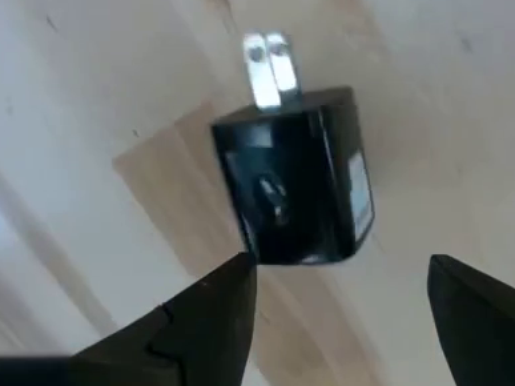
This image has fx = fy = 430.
In this image, the depth of the plug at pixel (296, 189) is roughly 0.11 m.
Relative to where the jaws point in the wrist view, the plug is 0.02 m up.
